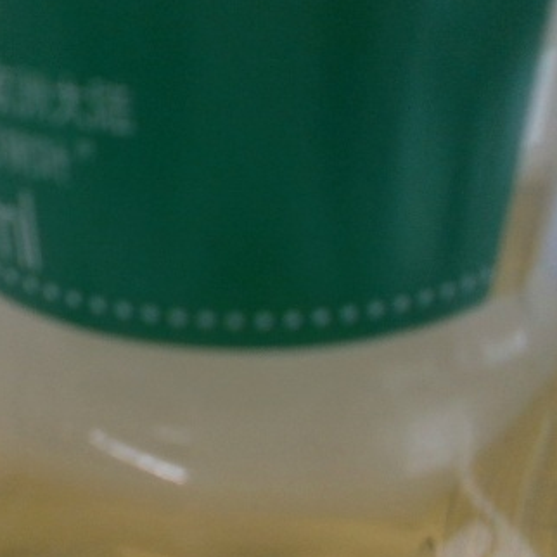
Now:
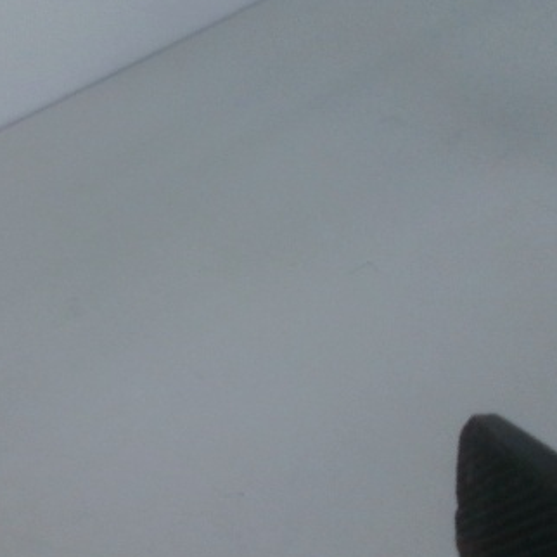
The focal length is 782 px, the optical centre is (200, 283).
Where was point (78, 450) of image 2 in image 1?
out of view
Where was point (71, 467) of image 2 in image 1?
out of view
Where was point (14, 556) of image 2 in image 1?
out of view
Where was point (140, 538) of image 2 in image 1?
out of view
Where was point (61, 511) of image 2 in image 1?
out of view
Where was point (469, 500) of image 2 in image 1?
on the gripper
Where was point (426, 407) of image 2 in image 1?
out of view
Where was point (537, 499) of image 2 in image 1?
on the gripper
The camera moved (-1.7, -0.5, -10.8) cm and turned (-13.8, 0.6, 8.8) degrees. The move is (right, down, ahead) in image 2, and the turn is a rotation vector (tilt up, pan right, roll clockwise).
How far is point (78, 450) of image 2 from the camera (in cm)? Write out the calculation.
Match in image 1: out of view, so can't triangulate
Depth by eye ≈ 40.6 cm
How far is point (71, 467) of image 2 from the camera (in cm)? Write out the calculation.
Match in image 1: out of view, so can't triangulate
Depth by eye ≈ 40.1 cm
